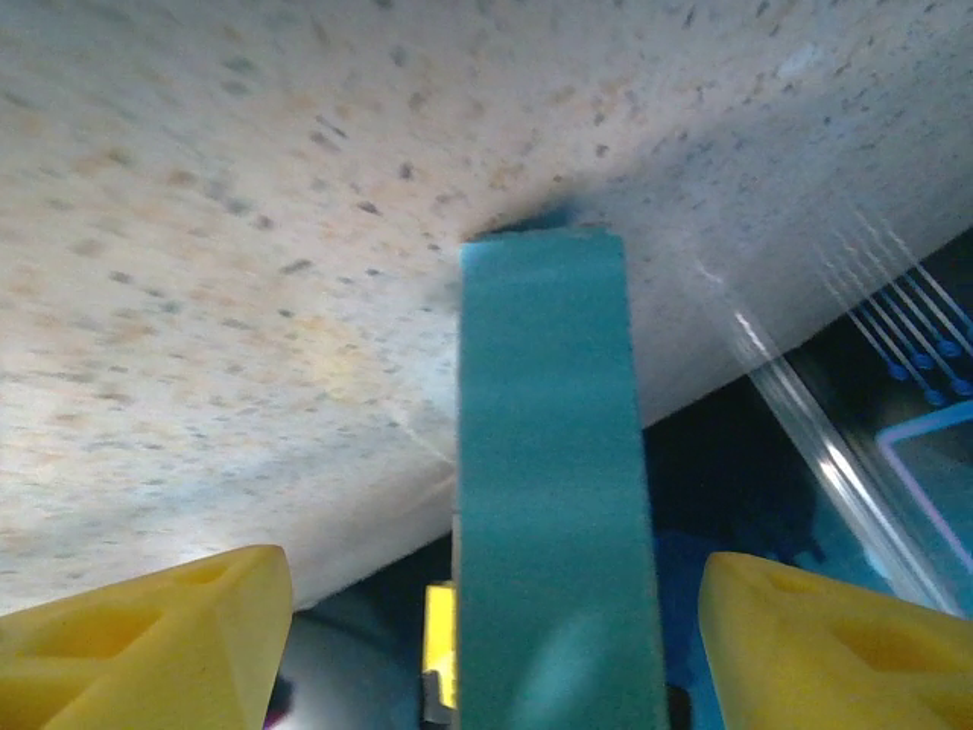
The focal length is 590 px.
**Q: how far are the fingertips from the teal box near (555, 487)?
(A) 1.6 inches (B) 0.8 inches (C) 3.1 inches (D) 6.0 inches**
B

